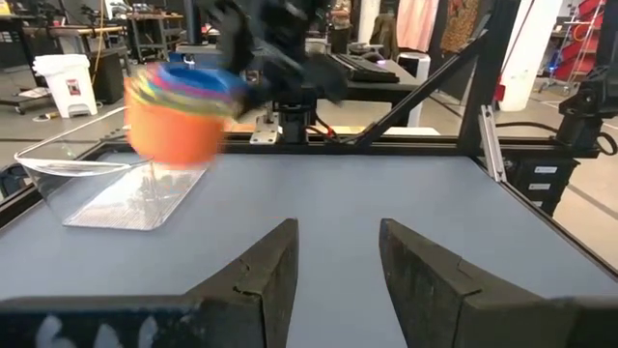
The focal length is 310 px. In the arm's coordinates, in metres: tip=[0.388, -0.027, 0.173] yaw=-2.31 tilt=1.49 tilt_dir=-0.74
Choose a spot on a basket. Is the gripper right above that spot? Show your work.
Basket: at (106, 184)
Where the gripper would land: below the picture
Error right in the picture ~ -0.237 m
Error up in the picture ~ 0.220 m
Picture right, in the arm's axes = (cos(yaw), sin(yaw)) = (cos(-2.31), sin(-2.31)) = (-0.674, -0.739)
Picture up, in the arm's axes = (-sin(yaw), cos(yaw)) = (0.739, -0.674)
Move = error right * picture right + error up * picture up = -0.237 * (-0.674, -0.739) + 0.220 * (0.739, -0.674) = (0.322, 0.027) m
Goal = tip + move = (0.388, -0.027) + (0.322, 0.027) = (0.710, 0.000) m
Length of the move = sqrt(0.322**2 + 0.027**2) = 0.323 m
Lined up (within 0.02 m)? 0.323 >= 0.02, so no
